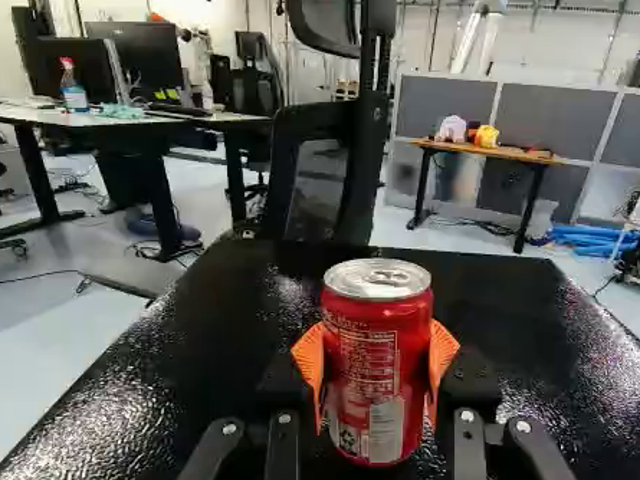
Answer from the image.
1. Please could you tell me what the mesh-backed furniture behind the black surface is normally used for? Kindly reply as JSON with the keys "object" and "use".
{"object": "office chair", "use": "sitting on, usually while working at a desk"}
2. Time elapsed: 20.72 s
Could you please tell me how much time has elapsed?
20.72 s
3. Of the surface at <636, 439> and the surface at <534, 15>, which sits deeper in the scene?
surface at <534, 15>
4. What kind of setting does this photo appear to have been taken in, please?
A workshop or lab-like office
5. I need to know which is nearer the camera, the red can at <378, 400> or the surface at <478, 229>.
red can at <378, 400>
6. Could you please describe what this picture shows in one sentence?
A gripper with orange fingertips holds a red drink can over a black surface, with office chairs, desks and monitors in the room behind it.
